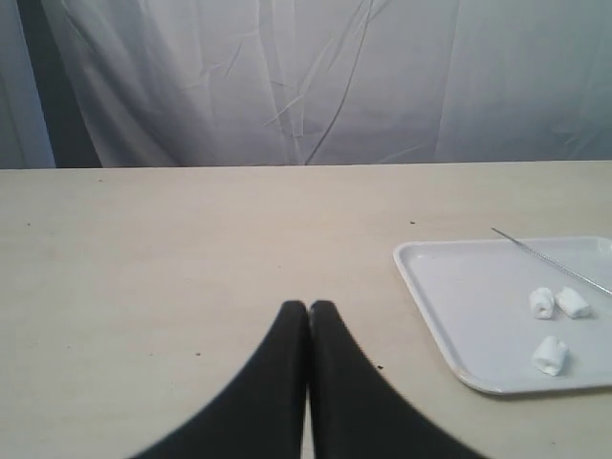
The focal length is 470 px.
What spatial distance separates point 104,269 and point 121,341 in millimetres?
107

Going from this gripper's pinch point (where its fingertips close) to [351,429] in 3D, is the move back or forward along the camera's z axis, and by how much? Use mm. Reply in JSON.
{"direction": "back", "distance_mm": 55}

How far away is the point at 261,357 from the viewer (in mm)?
88

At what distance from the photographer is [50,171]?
25.40 inches

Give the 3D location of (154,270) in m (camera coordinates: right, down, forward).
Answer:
(-0.146, 0.060, 0.457)

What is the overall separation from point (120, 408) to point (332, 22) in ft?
2.03

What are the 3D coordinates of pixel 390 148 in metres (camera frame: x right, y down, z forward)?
(0.155, -0.108, 0.850)

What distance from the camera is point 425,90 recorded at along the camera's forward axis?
0.80m

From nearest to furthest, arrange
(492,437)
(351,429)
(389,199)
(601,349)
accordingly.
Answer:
(351,429), (492,437), (601,349), (389,199)

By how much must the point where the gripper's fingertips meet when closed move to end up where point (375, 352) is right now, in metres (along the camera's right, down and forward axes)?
(0.054, 0.082, 0.252)

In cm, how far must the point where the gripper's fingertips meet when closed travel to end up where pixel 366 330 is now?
28.7

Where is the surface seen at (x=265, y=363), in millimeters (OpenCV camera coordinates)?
(-7, 28, 85)

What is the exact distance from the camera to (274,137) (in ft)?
2.72

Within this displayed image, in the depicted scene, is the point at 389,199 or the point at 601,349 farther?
the point at 389,199

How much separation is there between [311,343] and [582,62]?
2.918 ft

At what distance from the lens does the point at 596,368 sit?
0.36 metres

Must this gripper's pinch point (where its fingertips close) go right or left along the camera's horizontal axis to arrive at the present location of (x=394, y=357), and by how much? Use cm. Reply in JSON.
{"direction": "right", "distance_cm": 6.8}

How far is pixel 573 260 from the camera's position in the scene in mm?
494

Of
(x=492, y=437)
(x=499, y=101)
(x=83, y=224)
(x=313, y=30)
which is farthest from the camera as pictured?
(x=499, y=101)

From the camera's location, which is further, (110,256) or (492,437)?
(110,256)

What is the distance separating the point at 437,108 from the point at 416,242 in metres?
0.40

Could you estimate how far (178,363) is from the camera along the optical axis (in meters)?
0.35

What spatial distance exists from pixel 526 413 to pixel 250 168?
1.538ft

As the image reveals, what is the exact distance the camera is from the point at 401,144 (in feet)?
2.78

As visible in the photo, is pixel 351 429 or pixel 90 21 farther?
pixel 90 21

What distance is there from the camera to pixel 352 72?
0.78 m
